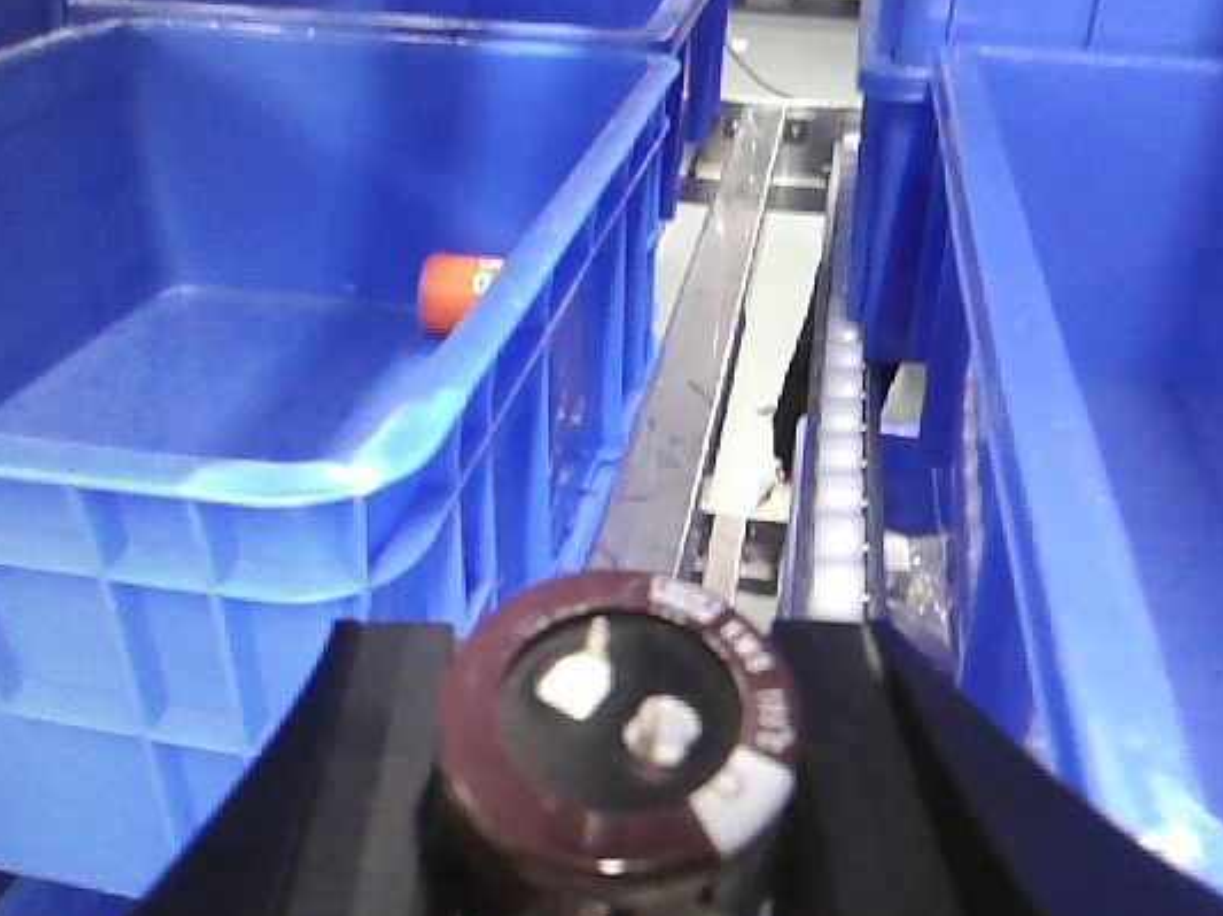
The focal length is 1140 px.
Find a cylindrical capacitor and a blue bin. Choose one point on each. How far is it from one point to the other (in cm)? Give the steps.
Cylindrical capacitor: pixel (618, 754), depth ≈ 8.4 cm
Blue bin: pixel (180, 437), depth ≈ 54.3 cm
Gap in the image plane ≈ 20.5 cm
Depth gap = 54.3 - 8.4 = 45.9 cm
Total distance = √(gap in the image plane² + depth gap²) = √(20.5² + 45.9²) = 50.3 cm
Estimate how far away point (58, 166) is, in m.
0.574
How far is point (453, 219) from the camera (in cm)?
63.1
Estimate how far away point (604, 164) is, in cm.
41.1
